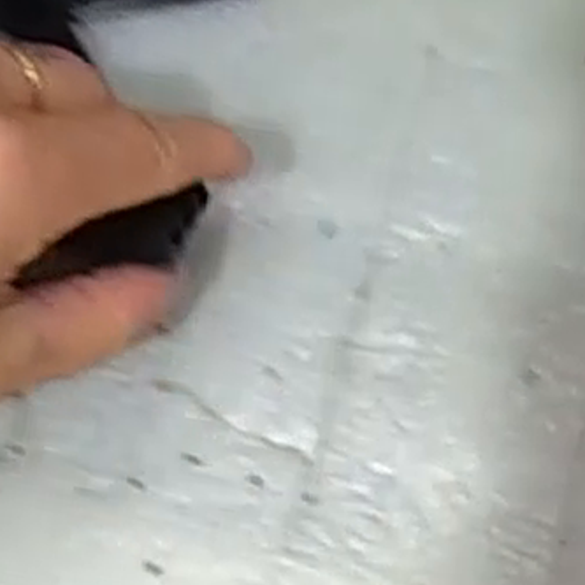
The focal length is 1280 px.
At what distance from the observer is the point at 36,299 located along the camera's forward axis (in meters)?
0.27

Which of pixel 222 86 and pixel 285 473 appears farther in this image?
pixel 222 86

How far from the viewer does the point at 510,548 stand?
0.934ft

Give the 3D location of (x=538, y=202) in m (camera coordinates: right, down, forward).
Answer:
(0.061, -0.022, 0.319)

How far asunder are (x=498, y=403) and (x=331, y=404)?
1.56 inches

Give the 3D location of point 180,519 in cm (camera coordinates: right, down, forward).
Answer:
(-2.6, 5.2, 29.6)

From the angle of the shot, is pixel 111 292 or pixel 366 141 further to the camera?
pixel 366 141

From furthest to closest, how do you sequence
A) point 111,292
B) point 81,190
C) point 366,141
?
1. point 366,141
2. point 111,292
3. point 81,190

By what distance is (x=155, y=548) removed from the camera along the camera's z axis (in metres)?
0.29

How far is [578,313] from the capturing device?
307mm

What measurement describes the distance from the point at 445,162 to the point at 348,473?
0.281ft

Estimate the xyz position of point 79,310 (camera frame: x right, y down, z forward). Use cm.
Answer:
(-4.4, 0.4, 27.2)

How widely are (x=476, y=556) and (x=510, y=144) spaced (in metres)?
0.11

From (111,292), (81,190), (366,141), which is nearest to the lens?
(81,190)

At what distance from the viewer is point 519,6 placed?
0.35 m

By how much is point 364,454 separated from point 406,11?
0.416ft

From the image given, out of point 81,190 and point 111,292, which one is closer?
point 81,190

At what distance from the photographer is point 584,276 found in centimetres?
31.1

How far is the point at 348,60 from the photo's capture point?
0.35 metres

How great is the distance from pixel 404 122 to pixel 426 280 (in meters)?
0.05

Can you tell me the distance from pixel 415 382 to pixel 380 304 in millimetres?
22

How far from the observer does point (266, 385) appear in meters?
0.31

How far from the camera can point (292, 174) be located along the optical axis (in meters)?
0.33
